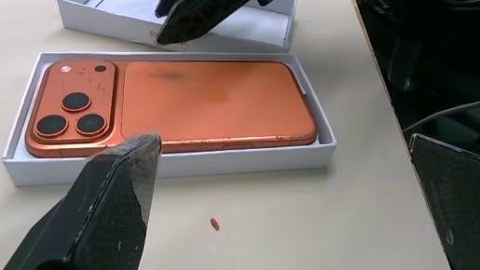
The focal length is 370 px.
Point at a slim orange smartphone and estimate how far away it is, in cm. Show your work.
Location: (203, 104)
Edge pixels: (33, 108), (308, 108)
Size in pixels = 308 − 33 = 275 px
Physical size ≈ 16.0 cm
Distance from the camera = focal length × physical size / size in pixels = 370 × 16.0 / 275 = 21.5 cm
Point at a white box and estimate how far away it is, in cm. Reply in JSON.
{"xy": [27, 169], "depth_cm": 18.4}
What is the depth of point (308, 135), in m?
0.22
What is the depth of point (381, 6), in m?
0.92
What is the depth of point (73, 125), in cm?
19.3
